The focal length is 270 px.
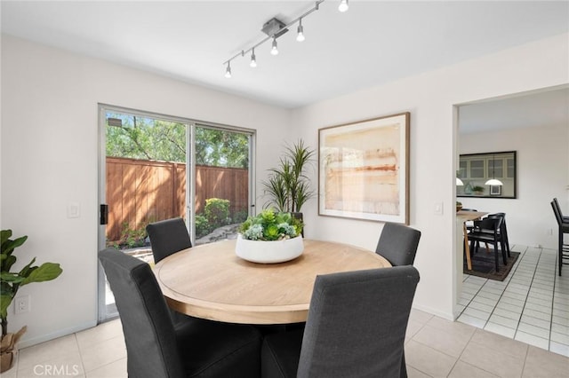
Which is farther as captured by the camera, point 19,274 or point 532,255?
point 532,255

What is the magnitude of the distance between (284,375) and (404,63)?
2.72 metres

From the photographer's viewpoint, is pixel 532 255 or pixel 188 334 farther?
pixel 532 255

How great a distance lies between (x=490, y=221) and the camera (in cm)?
399

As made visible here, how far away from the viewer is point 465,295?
3098 mm

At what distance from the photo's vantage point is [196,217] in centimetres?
322

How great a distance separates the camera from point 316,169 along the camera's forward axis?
383cm

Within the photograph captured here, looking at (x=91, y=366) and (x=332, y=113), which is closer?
(x=91, y=366)

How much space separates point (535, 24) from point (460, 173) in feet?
17.2

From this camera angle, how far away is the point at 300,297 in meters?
1.18

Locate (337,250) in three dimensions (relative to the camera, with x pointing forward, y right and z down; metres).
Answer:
(2.01, 0.40, 0.47)

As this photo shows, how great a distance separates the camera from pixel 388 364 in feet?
3.36

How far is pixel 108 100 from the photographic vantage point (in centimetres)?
251

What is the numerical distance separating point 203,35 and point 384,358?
235cm

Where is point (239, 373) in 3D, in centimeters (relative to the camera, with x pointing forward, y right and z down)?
(125, -21, 86)

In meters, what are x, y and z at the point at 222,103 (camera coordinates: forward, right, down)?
(3.40, -0.79, -1.09)

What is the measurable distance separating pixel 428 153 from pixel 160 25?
2.64m

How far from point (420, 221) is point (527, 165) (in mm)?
4553

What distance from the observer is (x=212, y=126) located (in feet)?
11.0

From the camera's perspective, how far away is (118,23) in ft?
6.26

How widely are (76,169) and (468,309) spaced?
4.04 meters

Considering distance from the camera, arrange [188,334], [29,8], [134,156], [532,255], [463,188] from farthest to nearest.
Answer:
[463,188], [532,255], [134,156], [29,8], [188,334]

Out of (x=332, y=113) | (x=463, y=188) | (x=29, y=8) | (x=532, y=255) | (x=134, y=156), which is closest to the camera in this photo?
(x=29, y=8)
